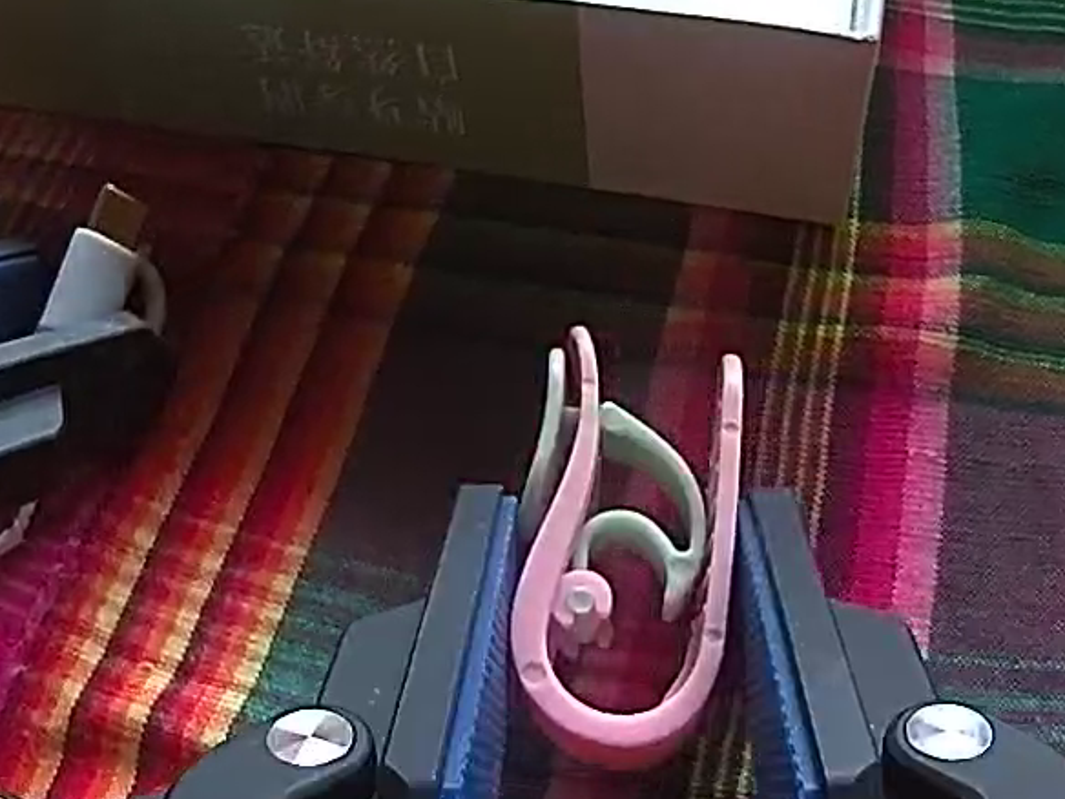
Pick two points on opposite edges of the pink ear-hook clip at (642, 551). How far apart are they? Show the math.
True span ≈ 2.1 cm
Opposite edges: (529, 541), (732, 560)
Apparent span = √((732 − 529)² + (560 − 541)²) = 204 px
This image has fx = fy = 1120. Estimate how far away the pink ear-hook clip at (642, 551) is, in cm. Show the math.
Distance from the camera = focal length × true span ÷ apparent span = 1120 × 2.1 ÷ 204 = 11.5 cm
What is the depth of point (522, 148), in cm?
16.1
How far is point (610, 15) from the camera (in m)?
0.137
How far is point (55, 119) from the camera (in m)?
0.181
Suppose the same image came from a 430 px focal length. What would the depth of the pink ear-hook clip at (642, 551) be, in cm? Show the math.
Distance from the camera = focal length × true span ÷ apparent span = 430 × 2.1 ÷ 204 = 4.4 cm
